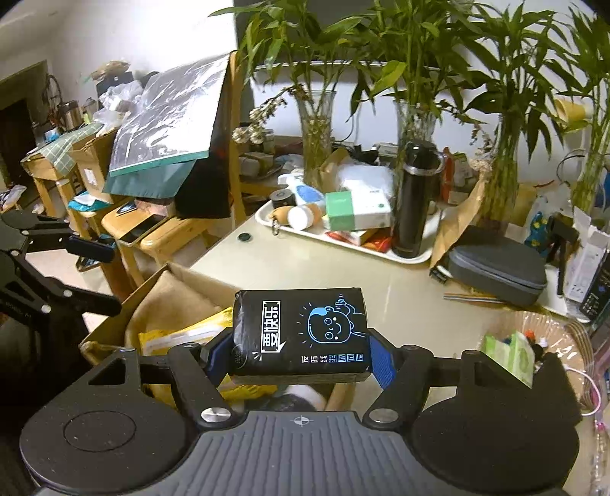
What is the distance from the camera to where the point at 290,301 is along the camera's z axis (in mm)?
136

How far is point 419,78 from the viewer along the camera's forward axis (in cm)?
43.2

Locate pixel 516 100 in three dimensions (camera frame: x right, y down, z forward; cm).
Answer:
(41.9, -32.2, 37.2)

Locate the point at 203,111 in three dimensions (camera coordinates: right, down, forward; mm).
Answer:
(-297, -463, 735)

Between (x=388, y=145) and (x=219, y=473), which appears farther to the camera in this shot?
(x=388, y=145)

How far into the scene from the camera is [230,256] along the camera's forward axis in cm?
61.6

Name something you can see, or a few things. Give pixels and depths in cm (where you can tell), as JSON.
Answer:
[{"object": "open cardboard box", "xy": [171, 289], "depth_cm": 31.0}, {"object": "wrapped basket", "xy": [549, 343]}, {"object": "black tissue pack", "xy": [300, 332], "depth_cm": 12.6}]

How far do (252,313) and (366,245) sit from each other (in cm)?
50.1

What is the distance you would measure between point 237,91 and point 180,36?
0.953 m

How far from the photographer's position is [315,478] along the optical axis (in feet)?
0.126

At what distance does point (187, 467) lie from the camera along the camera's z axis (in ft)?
0.126

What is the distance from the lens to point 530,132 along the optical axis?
47.7 cm

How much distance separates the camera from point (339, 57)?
0.518 m

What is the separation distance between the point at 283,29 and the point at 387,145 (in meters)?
0.654

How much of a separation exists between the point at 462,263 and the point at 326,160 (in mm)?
436

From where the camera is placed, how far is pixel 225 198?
0.892 m

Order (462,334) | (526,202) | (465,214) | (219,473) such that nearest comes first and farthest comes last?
(219,473), (462,334), (465,214), (526,202)

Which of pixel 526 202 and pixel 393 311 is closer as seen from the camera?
pixel 393 311
